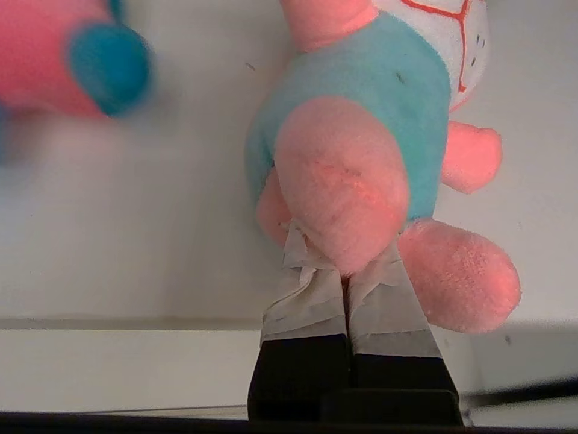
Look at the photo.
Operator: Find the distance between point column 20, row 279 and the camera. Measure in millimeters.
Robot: ~158 mm
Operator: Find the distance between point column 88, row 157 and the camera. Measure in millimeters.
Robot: ~196 mm
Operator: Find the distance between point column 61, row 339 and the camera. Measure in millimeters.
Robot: ~588 mm
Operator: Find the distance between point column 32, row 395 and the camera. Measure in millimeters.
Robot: ~537 mm
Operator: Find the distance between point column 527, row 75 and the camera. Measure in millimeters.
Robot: ~350 mm
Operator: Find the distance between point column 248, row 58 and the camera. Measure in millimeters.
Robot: ~268 mm
